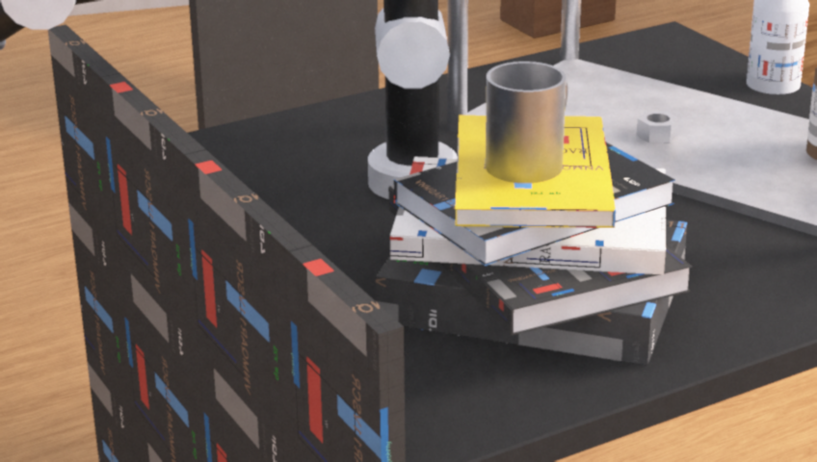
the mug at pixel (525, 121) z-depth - 1.35m.
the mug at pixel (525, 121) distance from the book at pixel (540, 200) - 0.07m.
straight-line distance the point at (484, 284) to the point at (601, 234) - 0.11m.
